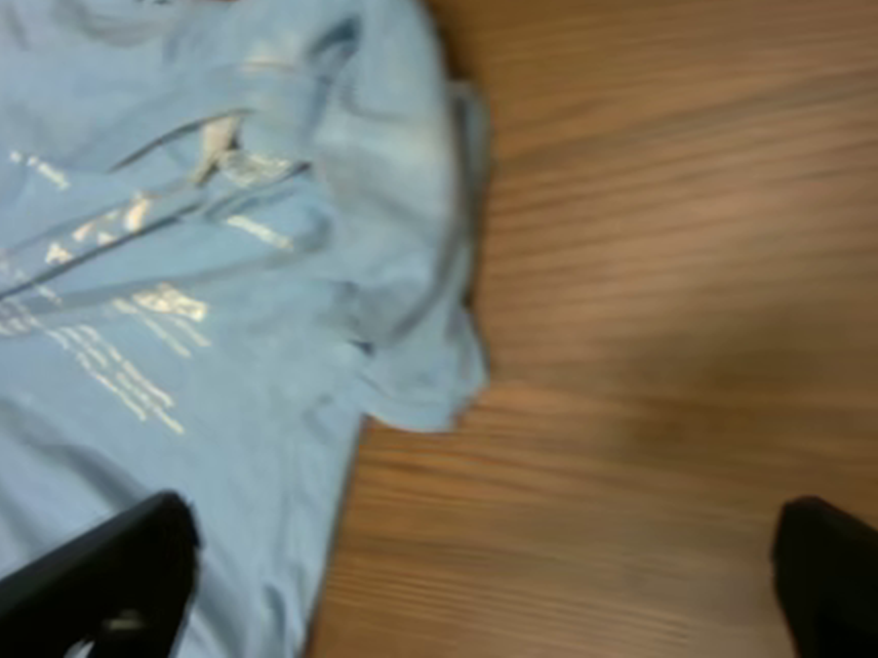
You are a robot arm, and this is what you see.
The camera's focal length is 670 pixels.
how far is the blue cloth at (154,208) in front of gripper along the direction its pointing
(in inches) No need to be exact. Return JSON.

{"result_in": 11}

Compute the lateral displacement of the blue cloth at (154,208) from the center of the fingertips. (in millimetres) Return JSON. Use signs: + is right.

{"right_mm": -178}

